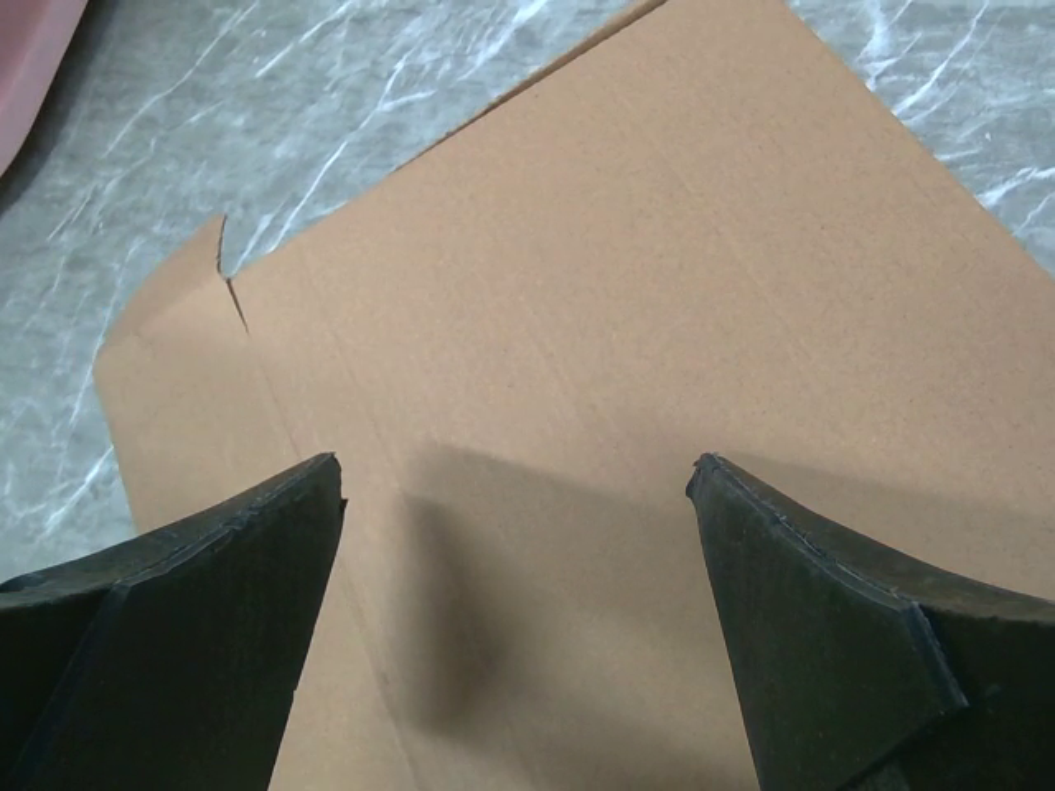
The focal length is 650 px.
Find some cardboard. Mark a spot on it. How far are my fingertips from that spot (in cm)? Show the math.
Where the fingertips would meet: at (516, 472), depth ≈ 14.9 cm
Cardboard: at (686, 251), depth ≈ 16.9 cm
Forward = object depth - fingertip depth = 16.9 - 14.9 = 2.0 cm
Right of the fingertips ≈ 4.4 cm
Down from the fingertips ≈ -5.5 cm
Total distance = √(forward² + right² + down²) = √(2.0² + 4.4² + (-5.5)²) = 7.3 cm
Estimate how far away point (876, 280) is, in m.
0.154
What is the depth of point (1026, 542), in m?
0.132
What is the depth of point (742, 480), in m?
0.125
